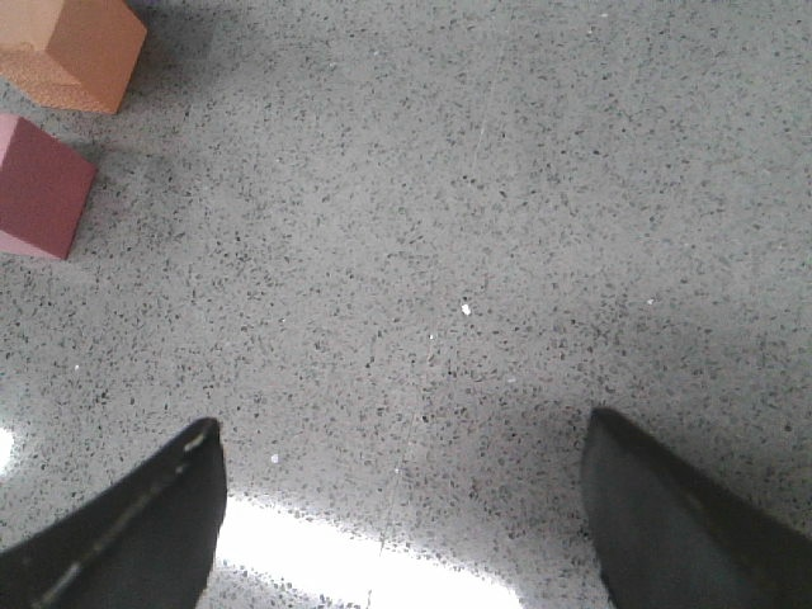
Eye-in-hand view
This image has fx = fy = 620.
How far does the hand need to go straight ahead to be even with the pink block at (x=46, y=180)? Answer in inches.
It's 9.4 in.
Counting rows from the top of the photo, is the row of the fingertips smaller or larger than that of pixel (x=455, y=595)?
The row number is smaller for the fingertips.
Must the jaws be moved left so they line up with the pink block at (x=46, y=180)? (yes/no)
Yes.
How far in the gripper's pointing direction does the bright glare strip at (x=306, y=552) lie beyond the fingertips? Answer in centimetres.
Around 12.7 cm forward.
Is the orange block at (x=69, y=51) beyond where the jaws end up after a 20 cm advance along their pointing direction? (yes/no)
Yes.
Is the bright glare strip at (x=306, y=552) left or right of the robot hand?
I'd say left.
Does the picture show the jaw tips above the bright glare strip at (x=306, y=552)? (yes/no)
Yes.
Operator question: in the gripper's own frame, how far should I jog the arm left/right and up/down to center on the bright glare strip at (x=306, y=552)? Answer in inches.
It's 1.9 in left and 5.5 in down.
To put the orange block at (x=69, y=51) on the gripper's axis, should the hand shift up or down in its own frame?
It's up.
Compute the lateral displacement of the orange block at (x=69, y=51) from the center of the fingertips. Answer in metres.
Should be 0.186 m left.
